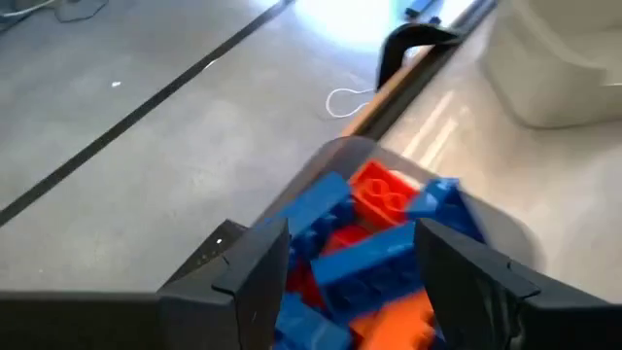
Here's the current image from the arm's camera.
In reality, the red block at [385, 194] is 39mm wide.
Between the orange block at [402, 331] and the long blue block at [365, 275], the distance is 33mm.
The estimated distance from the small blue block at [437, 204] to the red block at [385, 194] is 30mm.
